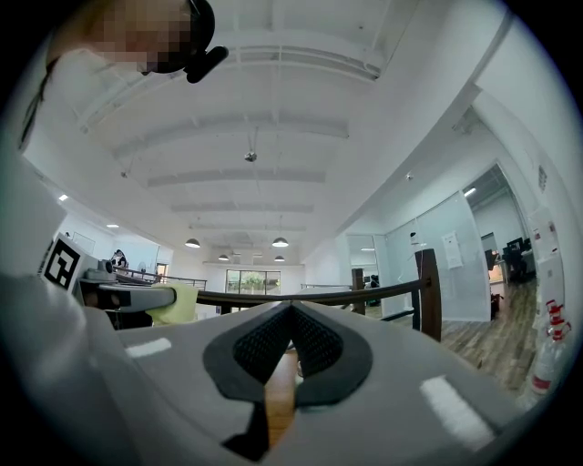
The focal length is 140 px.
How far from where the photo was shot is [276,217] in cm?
513.7

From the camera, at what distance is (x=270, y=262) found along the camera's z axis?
682.7cm

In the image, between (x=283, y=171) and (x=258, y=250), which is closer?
(x=283, y=171)

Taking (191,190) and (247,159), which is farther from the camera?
(191,190)

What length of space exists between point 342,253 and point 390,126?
2969 mm

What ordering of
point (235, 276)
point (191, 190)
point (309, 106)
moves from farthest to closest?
1. point (235, 276)
2. point (191, 190)
3. point (309, 106)

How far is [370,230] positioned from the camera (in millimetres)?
3875

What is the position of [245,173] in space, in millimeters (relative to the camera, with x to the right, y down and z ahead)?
(-1196, -1576, 3361)

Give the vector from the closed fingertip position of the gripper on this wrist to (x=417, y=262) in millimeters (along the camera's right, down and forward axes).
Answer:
(1232, 233, 931)

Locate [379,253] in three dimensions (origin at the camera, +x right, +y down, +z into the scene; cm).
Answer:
(269.2, 62.2, 374.5)

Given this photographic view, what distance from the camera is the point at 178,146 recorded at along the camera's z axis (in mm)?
2331

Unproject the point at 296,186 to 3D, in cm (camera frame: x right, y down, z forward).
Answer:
(16.1, -135.9, 384.7)

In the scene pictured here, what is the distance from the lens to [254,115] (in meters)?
1.977

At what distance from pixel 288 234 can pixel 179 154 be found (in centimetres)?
489.2

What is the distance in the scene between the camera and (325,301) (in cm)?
76.4

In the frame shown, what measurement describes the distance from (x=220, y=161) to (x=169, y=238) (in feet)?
13.540

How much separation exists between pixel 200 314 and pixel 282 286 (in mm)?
4149

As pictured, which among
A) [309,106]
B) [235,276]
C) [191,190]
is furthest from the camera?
[235,276]

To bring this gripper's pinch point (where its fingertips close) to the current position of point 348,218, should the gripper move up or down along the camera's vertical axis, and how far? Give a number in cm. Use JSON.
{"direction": "up", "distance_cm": 31.9}

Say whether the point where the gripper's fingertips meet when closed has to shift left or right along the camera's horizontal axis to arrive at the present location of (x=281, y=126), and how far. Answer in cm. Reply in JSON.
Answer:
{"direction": "left", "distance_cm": 15.7}

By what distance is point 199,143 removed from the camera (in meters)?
2.396

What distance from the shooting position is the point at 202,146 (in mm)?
2498

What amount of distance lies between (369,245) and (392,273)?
1.100 m

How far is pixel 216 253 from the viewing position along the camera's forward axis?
6.533 m

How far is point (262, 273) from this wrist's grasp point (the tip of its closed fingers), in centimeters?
680.2

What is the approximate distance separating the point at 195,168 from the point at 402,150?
4289 millimetres
